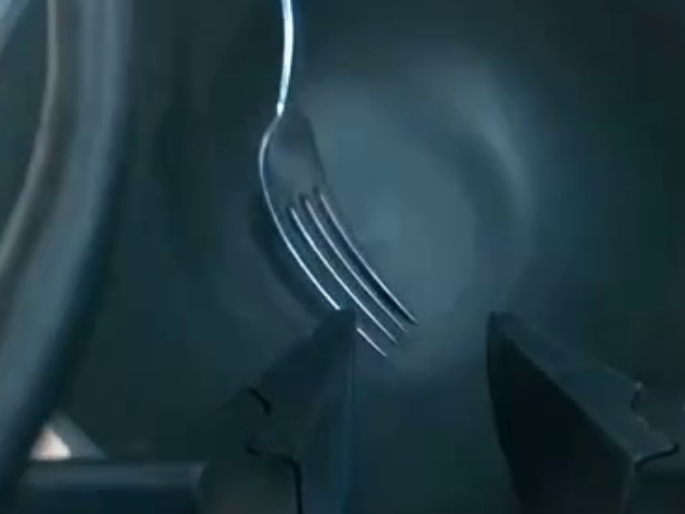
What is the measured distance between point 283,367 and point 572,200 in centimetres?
11.0

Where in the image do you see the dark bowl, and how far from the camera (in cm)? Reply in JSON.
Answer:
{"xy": [663, 136], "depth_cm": 14.0}

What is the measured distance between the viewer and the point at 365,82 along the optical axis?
174 millimetres

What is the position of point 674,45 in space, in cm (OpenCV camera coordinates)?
(7.7, -4.9, 13.3)

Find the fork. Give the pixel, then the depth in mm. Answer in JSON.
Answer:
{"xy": [319, 239], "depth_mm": 173}

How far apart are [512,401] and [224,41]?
0.115 metres

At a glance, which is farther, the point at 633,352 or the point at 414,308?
the point at 414,308

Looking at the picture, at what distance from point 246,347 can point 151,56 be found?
0.075 m

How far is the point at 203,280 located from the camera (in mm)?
159

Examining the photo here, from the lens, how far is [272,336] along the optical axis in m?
0.165

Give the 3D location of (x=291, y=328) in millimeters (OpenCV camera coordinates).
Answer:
(-14, 20, 168)

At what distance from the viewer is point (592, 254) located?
15.6 centimetres

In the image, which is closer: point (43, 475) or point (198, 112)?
point (43, 475)

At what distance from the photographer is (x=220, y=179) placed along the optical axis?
166 millimetres

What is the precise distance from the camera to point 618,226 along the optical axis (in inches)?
5.93

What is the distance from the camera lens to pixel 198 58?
0.500ft

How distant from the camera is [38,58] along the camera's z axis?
124 millimetres

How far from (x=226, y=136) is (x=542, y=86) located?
0.088 meters

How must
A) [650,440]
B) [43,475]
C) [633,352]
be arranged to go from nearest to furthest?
1. [43,475]
2. [650,440]
3. [633,352]
